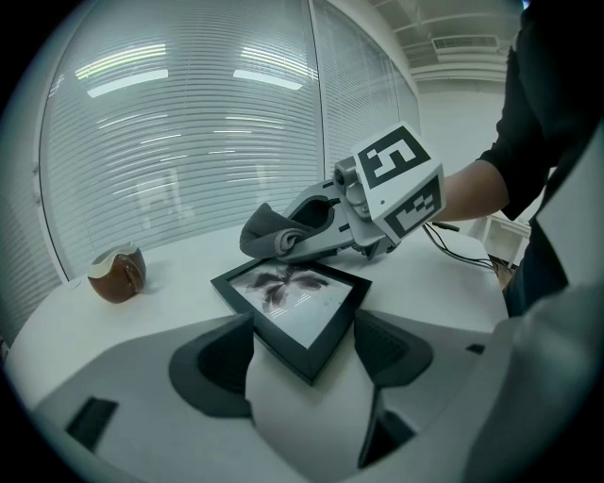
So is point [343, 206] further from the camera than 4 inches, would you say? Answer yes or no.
yes
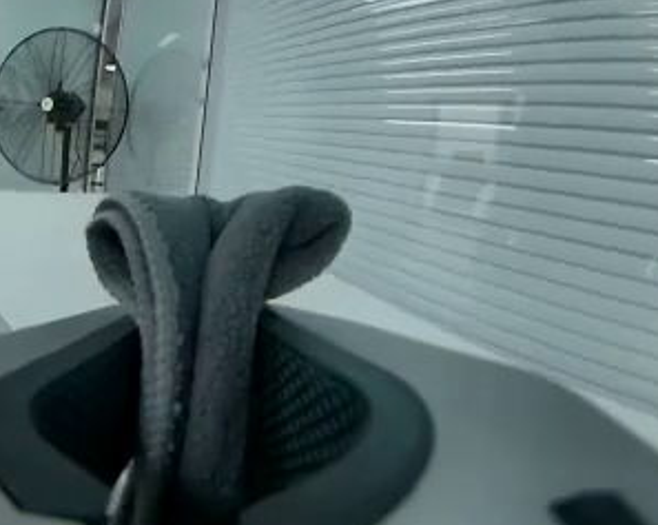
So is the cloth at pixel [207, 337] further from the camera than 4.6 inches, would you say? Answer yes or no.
no
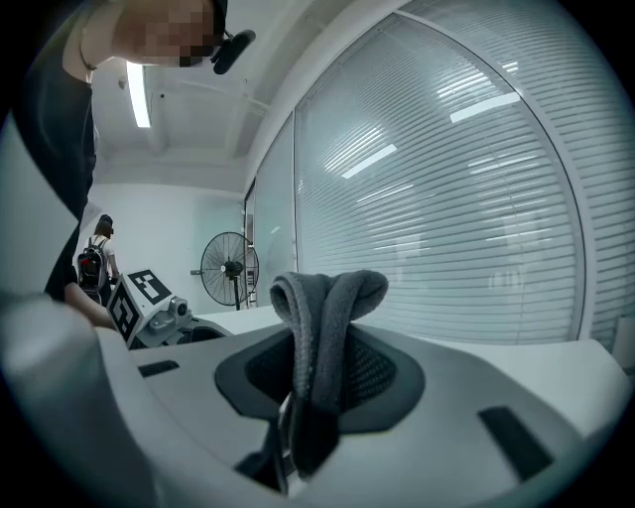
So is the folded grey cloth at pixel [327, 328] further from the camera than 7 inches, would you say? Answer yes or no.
no
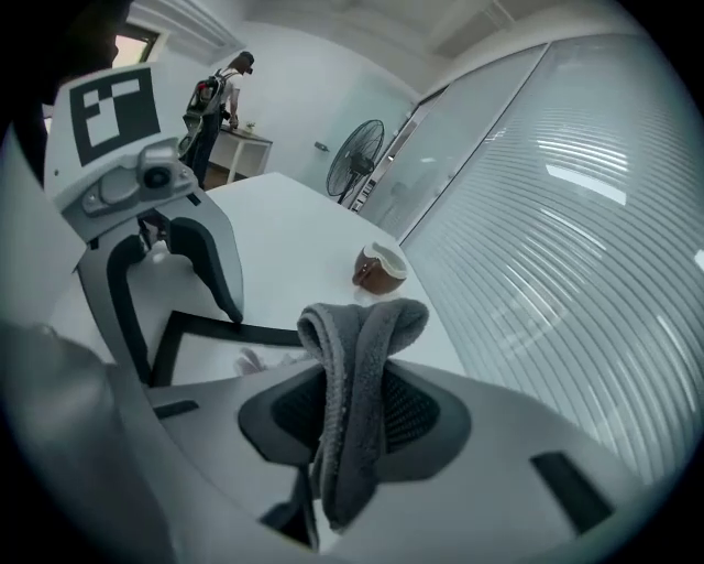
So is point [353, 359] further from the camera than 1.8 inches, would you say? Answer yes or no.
yes
